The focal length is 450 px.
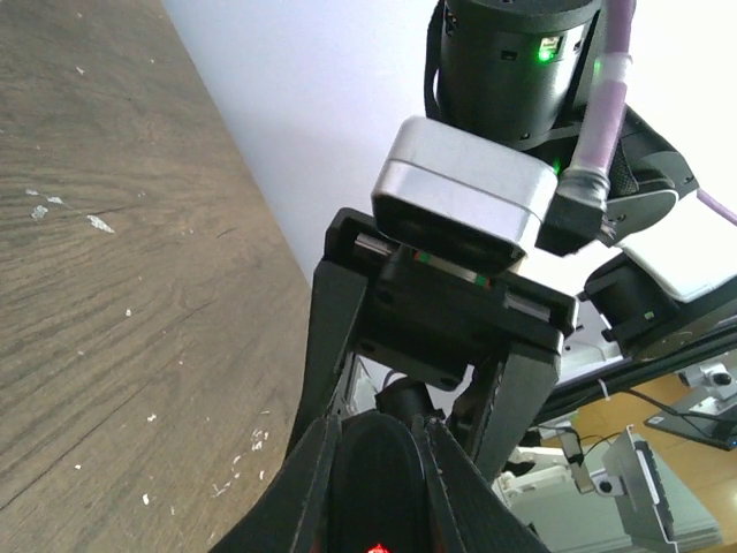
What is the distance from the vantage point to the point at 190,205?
484 mm

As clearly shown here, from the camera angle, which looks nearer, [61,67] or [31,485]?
[31,485]

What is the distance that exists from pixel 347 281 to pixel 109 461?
200 millimetres

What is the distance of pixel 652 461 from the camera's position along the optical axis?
2.394 ft

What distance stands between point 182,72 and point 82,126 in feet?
1.05

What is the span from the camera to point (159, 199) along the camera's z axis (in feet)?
1.41

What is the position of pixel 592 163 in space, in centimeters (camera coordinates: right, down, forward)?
(5.5, -2.9, 11.2)

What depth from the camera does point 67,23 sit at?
41.0 cm

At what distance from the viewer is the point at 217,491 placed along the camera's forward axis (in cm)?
33.0

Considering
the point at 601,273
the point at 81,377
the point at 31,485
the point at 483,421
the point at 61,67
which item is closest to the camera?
the point at 483,421

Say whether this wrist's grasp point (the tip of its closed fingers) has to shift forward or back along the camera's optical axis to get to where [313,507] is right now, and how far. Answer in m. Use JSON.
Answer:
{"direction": "back", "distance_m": 0.034}

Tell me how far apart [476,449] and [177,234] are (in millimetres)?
378

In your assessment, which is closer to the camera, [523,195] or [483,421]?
[523,195]

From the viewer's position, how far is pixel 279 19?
71.3 cm

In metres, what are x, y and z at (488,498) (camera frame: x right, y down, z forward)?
(0.016, 0.030, 0.062)

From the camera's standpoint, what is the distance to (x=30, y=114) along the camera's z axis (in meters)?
0.32

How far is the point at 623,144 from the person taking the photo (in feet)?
0.74

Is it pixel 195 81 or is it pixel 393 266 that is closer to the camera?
pixel 393 266

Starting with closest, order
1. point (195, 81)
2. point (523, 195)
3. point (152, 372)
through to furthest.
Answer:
point (523, 195), point (152, 372), point (195, 81)

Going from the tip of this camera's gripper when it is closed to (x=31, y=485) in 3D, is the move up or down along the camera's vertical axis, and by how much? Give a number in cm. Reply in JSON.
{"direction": "down", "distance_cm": 6.2}

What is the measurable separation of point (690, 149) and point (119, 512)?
0.89 metres

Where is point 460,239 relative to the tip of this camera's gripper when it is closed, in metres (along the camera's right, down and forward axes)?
(0.022, -0.045, 0.020)

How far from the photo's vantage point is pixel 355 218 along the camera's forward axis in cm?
17.7

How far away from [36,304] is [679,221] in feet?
1.37

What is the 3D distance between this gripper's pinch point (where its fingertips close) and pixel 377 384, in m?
0.75

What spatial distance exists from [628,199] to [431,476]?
0.20 meters

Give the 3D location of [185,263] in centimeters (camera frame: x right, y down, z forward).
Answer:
(-17.8, -1.6, 42.6)
